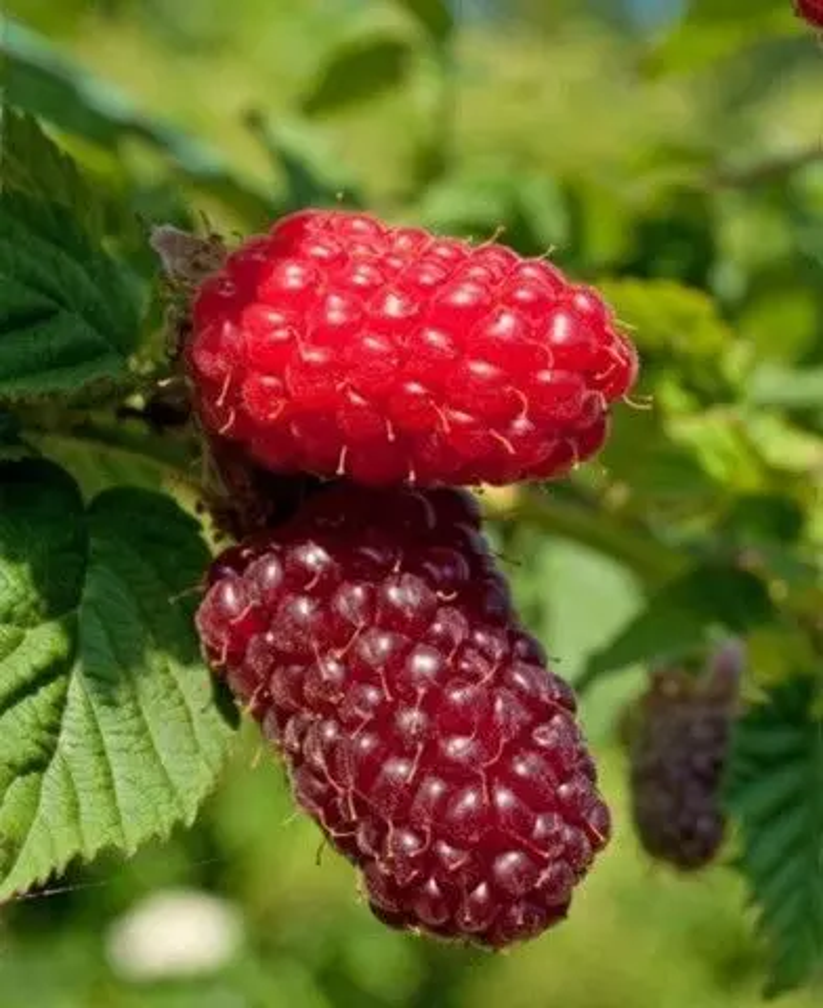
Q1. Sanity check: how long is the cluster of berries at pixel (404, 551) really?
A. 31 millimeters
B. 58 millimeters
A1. B. 58 millimeters

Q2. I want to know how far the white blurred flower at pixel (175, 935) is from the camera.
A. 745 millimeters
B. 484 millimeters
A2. A. 745 millimeters

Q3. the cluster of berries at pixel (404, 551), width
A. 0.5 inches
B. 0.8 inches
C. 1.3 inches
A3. C. 1.3 inches

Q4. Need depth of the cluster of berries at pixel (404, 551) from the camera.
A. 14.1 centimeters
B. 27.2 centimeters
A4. B. 27.2 centimeters

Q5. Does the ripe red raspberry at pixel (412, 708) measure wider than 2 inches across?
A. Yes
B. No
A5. B. No

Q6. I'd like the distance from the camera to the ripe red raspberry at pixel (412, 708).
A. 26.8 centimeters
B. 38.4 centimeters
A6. A. 26.8 centimeters

